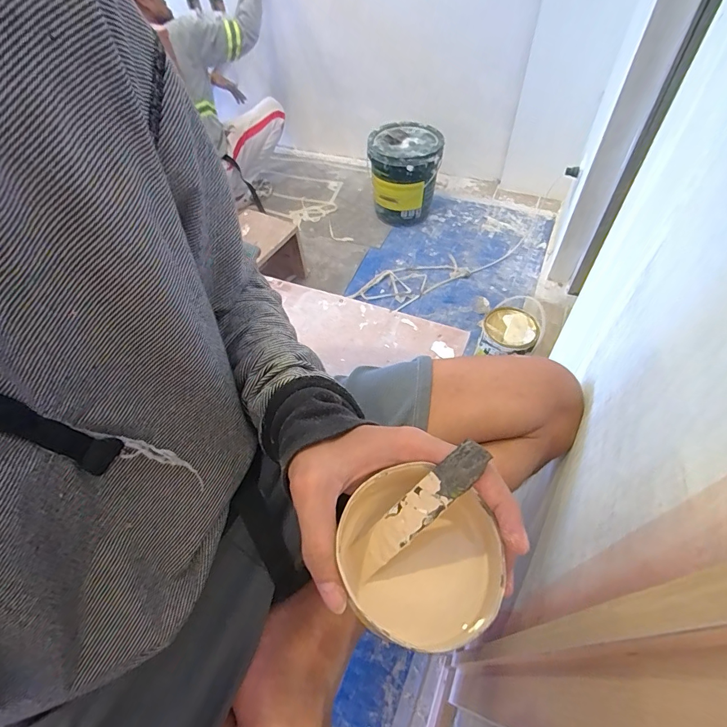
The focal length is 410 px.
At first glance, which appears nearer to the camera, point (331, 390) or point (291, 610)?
point (331, 390)

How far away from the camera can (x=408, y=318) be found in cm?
70.5

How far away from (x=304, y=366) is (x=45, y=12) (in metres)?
0.227

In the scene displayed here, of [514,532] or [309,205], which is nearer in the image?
[514,532]

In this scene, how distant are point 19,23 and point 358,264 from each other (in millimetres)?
1479

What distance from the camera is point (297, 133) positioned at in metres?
2.052

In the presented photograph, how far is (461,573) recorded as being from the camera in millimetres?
225

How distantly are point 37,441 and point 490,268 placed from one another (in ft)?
5.202

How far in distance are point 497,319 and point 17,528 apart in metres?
1.160

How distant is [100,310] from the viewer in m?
0.236

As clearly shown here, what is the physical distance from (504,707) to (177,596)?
1.049ft

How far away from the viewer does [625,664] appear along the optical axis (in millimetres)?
210

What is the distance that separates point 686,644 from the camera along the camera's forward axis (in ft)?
0.560

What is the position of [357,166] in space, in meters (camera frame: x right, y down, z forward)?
(-0.031, -0.935, 1.960)

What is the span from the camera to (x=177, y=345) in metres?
0.269

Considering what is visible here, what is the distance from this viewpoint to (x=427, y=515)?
21.9cm

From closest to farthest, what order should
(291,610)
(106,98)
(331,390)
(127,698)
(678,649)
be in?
(678,649) → (106,98) → (331,390) → (127,698) → (291,610)

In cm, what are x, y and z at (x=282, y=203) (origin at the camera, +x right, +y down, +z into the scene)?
(-37.3, -73.7, 190.4)

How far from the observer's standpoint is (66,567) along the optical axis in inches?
10.17

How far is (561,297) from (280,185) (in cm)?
134.3

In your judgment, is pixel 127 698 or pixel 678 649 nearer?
pixel 678 649

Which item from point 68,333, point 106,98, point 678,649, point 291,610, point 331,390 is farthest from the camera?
point 291,610

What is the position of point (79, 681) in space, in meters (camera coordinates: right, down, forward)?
(-0.190, 0.213, 0.276)
